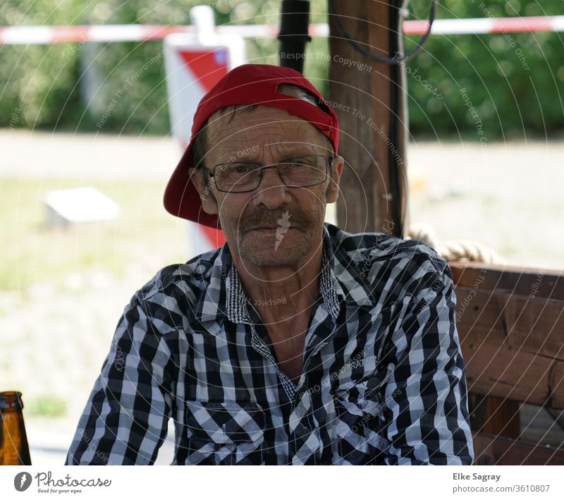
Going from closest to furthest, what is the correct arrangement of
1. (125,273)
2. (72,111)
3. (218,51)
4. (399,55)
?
(399,55), (218,51), (125,273), (72,111)

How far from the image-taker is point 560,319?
1.91 meters

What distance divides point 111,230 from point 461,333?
534 centimetres

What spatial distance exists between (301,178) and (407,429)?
59 cm

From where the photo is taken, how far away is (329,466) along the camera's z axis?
1.47 m

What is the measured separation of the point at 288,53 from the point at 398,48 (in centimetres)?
32

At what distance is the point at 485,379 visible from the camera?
6.81 ft

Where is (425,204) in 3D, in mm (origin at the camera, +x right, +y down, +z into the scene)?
(1367, -430, 7512)

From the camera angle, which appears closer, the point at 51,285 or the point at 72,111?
the point at 51,285

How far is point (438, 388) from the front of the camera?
168 cm

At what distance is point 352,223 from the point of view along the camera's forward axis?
95.1 inches

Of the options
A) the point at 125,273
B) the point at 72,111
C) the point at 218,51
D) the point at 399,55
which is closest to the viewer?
the point at 399,55

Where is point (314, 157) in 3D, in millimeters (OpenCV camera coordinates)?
(75, -211, 1799)

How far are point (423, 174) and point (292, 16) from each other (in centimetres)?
270

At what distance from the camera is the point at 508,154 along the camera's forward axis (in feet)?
30.7

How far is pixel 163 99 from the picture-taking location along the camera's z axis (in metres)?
8.16

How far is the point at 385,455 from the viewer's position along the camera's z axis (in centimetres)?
172

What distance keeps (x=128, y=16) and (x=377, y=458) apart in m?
7.30

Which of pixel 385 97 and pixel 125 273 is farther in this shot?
pixel 125 273

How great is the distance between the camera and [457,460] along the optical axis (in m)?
1.62

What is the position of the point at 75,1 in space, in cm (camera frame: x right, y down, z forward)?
(-214, -257, 818)

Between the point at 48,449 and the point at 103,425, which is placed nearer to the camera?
the point at 103,425

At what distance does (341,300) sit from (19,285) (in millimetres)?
4447
